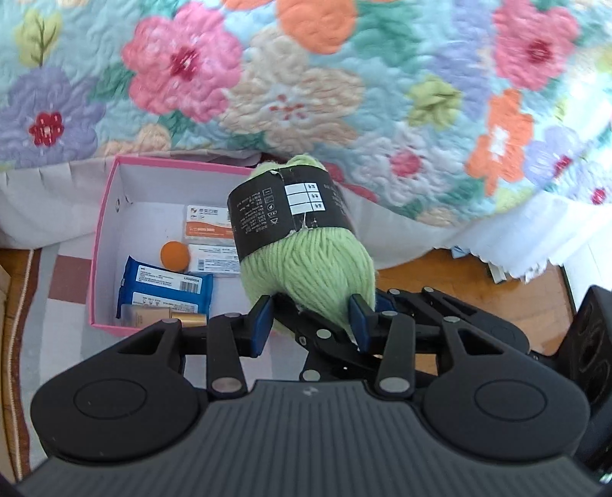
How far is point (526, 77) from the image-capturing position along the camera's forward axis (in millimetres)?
263

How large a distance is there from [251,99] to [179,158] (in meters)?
0.150

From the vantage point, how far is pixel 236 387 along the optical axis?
0.061 meters

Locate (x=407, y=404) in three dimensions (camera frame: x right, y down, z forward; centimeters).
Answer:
(2.3, 3.7, 5.5)

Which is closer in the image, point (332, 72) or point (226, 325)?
point (226, 325)

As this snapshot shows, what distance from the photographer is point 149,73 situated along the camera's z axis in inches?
10.00

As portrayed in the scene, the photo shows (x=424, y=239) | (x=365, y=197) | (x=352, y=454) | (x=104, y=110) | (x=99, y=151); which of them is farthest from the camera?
(x=424, y=239)

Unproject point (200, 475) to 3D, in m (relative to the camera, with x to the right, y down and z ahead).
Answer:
(-0.019, 0.041, 0.035)

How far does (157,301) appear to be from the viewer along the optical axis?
1.084ft

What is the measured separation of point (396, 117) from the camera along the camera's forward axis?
0.285m

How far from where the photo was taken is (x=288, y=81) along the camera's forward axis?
0.823 ft

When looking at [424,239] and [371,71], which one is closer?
[371,71]

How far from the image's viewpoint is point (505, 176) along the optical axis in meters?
0.361

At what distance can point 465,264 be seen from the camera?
720mm

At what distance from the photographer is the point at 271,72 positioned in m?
0.244

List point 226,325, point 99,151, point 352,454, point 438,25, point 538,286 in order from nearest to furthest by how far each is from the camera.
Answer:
point 352,454
point 226,325
point 438,25
point 99,151
point 538,286

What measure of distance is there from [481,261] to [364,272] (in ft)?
2.643

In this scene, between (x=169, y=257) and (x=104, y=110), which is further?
(x=169, y=257)

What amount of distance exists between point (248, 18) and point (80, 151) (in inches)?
10.07

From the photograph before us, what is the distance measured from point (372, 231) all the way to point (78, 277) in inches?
18.17

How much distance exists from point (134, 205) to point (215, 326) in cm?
37.8

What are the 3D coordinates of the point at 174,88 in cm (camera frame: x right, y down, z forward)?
(-15.7, -18.2, 28.0)

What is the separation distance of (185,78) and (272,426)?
0.339m
